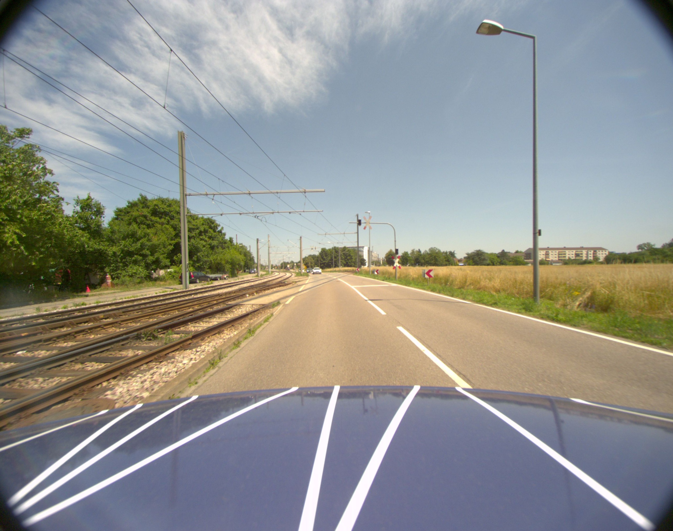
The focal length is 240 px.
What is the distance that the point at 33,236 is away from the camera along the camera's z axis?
13.1 m

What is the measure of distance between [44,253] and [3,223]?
6.67 feet

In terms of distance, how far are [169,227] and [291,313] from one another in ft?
113

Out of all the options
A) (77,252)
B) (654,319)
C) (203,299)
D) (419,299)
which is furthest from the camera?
(77,252)

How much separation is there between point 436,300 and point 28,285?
74.4ft

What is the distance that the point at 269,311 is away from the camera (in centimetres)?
894

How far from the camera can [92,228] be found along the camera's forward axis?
802 inches

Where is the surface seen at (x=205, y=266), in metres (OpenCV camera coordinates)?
(-19.64, -0.23, 35.08)

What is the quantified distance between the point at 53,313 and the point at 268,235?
57.6 meters

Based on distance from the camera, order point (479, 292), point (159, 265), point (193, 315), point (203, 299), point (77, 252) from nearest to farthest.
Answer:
point (193, 315)
point (479, 292)
point (203, 299)
point (77, 252)
point (159, 265)

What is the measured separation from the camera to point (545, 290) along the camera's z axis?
8333mm

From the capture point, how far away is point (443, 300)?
393 inches

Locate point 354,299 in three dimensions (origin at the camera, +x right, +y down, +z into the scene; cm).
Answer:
(81, 150, 1133)

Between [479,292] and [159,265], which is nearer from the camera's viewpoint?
[479,292]

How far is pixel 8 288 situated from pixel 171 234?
64.8 ft

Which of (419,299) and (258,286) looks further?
(258,286)

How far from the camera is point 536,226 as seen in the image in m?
7.10

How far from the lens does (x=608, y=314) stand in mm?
6219

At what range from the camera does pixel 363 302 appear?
10375mm

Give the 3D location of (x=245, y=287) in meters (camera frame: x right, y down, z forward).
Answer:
(-8.06, 1.73, 20.61)

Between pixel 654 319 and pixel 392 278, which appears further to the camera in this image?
pixel 392 278

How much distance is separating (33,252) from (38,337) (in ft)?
39.4

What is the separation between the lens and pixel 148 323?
26.1 feet
